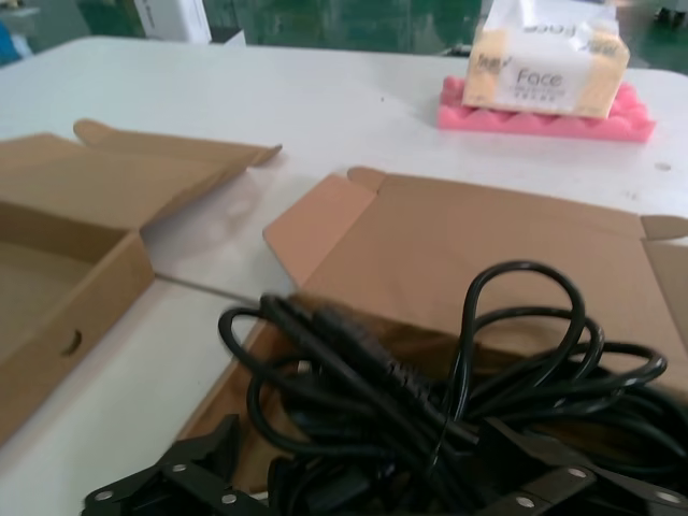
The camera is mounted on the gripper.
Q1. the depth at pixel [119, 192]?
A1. About 40.5 cm.

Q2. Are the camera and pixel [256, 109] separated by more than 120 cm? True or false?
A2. False.

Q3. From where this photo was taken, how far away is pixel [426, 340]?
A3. About 25.2 cm.

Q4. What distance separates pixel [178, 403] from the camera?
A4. About 27.5 cm.

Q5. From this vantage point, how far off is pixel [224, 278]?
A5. About 35.0 cm.

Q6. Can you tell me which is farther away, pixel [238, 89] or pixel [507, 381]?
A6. Pixel [238, 89].

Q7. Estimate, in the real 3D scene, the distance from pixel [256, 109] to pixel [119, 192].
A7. About 24.9 cm.

